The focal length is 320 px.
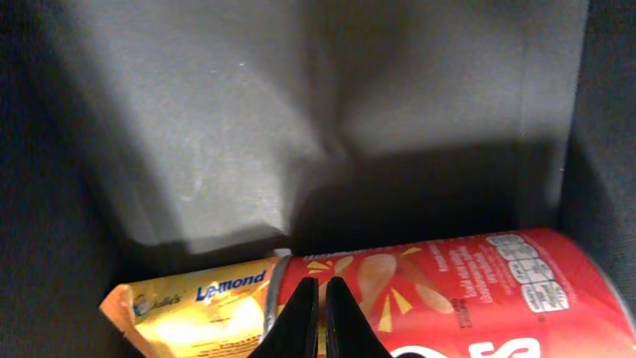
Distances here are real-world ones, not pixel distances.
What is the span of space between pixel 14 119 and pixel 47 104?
0.042 feet

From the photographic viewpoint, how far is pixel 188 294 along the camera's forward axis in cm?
12.8

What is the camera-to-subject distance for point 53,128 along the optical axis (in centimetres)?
11.7

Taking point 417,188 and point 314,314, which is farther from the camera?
point 417,188

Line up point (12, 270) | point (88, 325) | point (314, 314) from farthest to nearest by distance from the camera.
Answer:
point (88, 325), point (12, 270), point (314, 314)

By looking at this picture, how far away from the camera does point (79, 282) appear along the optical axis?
124 mm

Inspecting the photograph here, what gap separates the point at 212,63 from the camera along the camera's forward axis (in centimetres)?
11.3

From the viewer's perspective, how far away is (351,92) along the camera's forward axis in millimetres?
116

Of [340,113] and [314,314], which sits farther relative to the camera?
[340,113]

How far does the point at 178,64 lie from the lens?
113 millimetres

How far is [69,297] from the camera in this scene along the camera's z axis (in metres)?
0.120

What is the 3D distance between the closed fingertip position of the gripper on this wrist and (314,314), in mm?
20

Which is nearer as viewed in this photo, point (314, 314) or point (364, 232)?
point (314, 314)

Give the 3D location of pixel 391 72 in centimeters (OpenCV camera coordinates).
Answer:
(2.5, -3.8, 11.3)

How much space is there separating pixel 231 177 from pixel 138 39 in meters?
0.058

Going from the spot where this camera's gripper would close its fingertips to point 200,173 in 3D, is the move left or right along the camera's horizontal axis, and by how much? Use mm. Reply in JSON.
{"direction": "left", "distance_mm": 48}

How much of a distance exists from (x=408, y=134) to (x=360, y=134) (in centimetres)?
1.8

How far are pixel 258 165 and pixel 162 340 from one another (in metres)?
0.078

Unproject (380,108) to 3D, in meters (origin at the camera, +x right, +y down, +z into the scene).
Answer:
(0.022, -0.026, 0.119)

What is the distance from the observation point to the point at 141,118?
0.122 meters

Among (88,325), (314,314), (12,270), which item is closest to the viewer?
(314,314)

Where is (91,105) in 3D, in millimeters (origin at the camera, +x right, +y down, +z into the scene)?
(-86, -28, 120)

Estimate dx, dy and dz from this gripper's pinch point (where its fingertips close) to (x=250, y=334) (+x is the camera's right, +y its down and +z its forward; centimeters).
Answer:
(-2.5, 2.3, 2.3)

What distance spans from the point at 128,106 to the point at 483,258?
13.8 cm

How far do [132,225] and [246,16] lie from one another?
10.1 cm

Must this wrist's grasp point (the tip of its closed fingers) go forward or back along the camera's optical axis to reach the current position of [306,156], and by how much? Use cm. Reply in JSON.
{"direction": "forward", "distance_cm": 3.2}

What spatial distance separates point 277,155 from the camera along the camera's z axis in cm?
12.7
